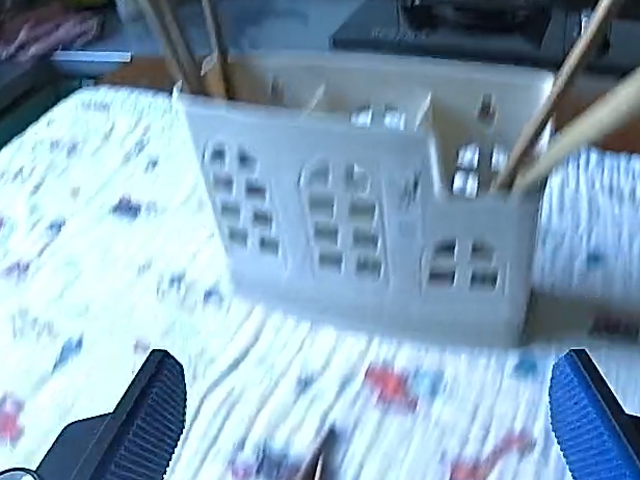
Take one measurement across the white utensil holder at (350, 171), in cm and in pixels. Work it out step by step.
Actual size ≈ 15.3 cm
Edge pixels: (342, 323), (366, 55)
Size in pixels = √((366 - 342)² + (323 - 55)²) = 269 px
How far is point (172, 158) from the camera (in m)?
0.55
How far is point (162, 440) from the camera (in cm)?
10.2
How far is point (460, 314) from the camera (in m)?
0.34
